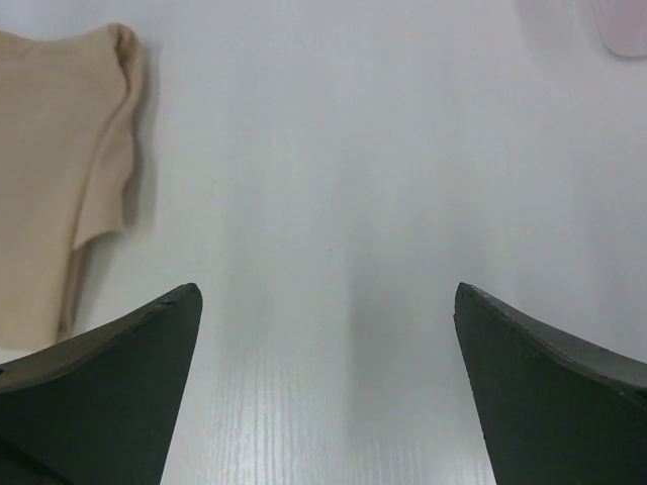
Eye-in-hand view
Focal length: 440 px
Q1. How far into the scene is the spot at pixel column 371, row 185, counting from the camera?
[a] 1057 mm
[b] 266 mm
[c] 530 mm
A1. [b]

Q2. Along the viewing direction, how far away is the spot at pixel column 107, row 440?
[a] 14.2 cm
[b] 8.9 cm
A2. [b]

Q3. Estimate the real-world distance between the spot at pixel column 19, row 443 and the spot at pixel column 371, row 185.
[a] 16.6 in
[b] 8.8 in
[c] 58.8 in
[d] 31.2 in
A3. [b]

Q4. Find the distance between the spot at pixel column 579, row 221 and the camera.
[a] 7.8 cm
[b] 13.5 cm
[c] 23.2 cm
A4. [c]

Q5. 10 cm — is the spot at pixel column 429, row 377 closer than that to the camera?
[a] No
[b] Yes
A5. [a]

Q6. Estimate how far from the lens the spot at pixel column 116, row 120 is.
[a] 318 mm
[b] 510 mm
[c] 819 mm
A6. [a]

